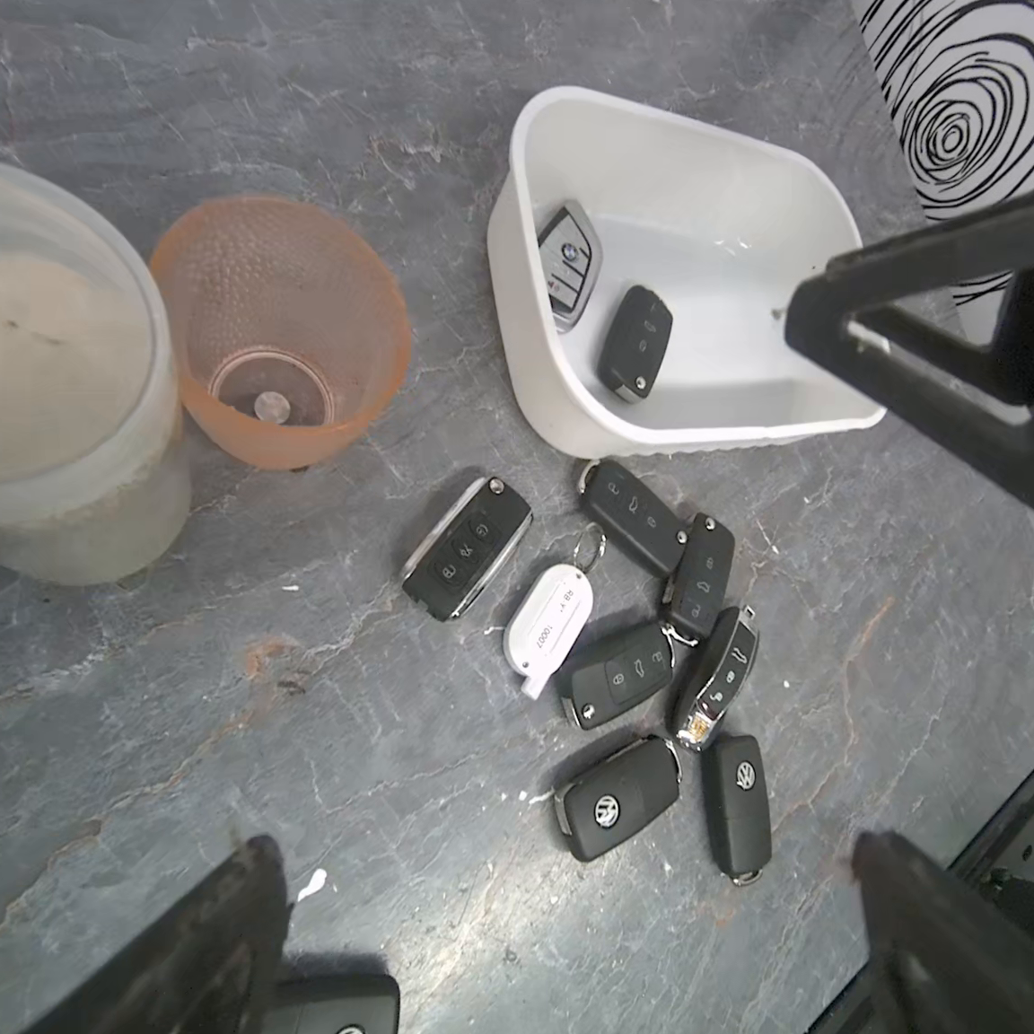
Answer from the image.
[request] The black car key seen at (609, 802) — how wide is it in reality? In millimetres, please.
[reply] Approx. 35 mm
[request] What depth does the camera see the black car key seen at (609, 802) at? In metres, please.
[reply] Approx. 0.274 m
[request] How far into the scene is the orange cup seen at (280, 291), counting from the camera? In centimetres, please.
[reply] Approx. 22.7 cm
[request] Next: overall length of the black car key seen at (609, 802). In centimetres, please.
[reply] Approx. 6.5 cm
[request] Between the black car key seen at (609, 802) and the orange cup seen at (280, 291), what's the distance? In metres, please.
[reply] Approx. 0.243 m
